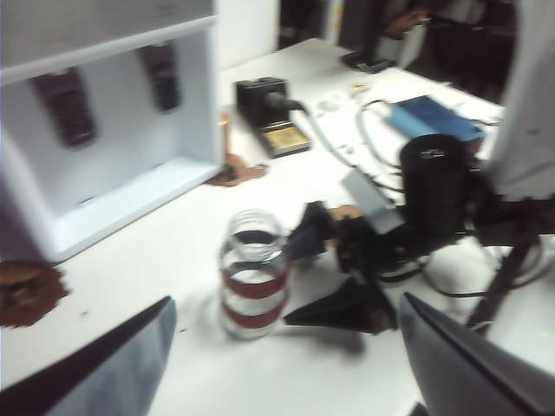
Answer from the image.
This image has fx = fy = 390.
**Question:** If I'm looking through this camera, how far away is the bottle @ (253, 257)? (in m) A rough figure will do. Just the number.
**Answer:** 0.32

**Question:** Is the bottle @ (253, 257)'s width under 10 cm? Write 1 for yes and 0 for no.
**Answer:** 1

